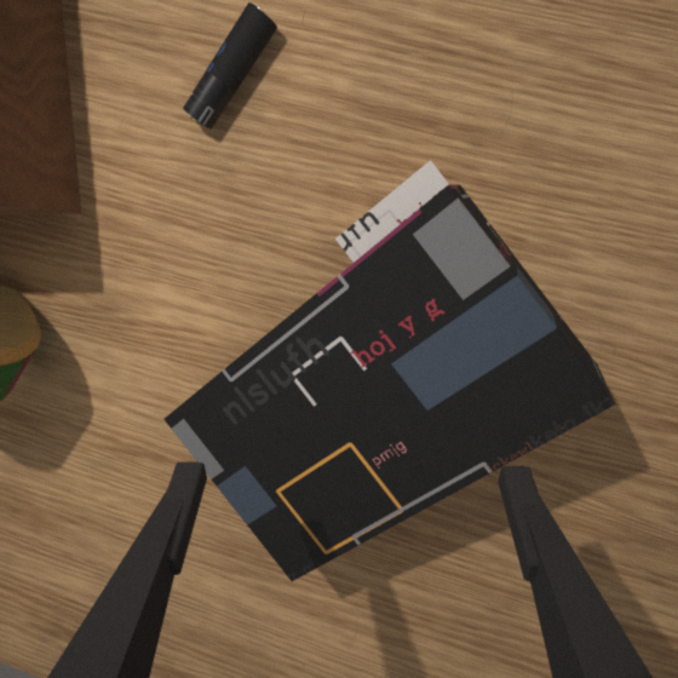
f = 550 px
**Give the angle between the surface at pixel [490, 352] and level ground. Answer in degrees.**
~9°

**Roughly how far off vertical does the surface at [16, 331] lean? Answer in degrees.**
~0°

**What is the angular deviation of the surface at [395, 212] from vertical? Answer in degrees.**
~90°

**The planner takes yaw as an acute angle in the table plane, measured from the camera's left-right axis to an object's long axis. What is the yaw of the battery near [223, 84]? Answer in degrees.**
~52°

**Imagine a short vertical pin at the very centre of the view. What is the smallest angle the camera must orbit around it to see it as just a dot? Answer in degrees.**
~14°

